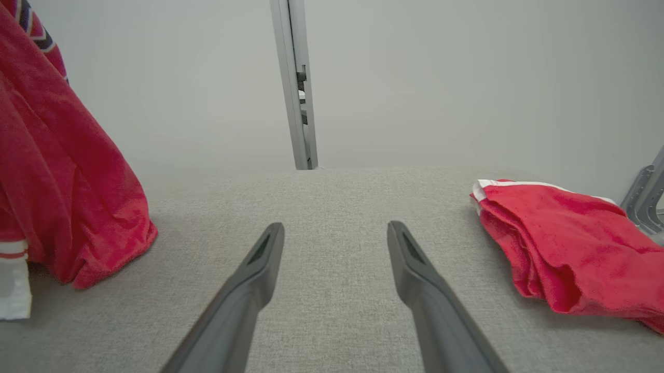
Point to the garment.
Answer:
(68, 196)

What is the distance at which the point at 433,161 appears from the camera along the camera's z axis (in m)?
0.723

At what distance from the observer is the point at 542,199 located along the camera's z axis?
0.236 meters

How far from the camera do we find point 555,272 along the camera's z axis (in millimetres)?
175

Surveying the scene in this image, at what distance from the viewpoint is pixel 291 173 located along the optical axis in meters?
0.420

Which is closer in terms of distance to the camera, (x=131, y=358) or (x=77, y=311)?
(x=131, y=358)

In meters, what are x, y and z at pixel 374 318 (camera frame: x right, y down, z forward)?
(0.032, 0.082, 0.188)

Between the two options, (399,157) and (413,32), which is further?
(399,157)

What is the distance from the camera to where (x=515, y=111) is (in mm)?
637

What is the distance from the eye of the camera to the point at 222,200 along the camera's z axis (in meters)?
0.342

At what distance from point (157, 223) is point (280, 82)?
464mm

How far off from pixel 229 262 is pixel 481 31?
2.261 ft

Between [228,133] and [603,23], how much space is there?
36.30 inches

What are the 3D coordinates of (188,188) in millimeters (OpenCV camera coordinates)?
(-214, -27, 380)

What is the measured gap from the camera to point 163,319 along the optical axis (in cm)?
19.2

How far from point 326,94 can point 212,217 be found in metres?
0.468

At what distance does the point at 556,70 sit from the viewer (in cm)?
58.1

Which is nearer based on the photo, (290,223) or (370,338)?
(370,338)
